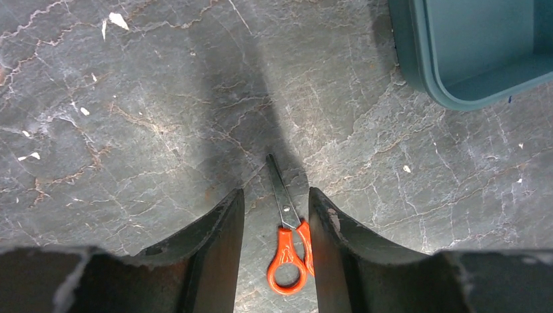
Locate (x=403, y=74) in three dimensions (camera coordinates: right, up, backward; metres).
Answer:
(0.063, 0.040, -0.142)

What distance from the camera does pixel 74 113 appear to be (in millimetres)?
128

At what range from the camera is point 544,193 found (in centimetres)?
18.2

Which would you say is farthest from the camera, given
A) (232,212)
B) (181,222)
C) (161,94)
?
(181,222)

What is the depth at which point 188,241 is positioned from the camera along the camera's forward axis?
0.08 meters

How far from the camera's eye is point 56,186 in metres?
0.14

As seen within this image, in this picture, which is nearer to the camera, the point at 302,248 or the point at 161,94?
the point at 161,94

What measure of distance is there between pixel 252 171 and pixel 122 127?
64mm

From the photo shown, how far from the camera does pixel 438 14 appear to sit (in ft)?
0.44

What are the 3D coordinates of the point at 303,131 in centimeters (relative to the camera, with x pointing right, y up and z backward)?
(1.4, 1.3, -14.6)

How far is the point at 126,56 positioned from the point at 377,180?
0.455 feet

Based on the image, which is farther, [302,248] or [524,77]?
[302,248]

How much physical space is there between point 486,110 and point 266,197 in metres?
0.13

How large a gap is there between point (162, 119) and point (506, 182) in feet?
0.66

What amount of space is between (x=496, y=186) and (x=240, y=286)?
0.17 meters

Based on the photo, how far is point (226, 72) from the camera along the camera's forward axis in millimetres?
131

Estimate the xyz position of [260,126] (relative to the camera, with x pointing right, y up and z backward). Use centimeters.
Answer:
(-0.8, 1.4, -14.2)

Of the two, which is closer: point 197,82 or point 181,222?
point 197,82

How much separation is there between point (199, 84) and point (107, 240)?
0.10m

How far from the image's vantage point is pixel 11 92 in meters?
0.12

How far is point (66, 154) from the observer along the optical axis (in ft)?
0.44

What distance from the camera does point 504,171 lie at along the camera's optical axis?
17.2 cm

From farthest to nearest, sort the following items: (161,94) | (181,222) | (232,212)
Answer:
1. (181,222)
2. (161,94)
3. (232,212)
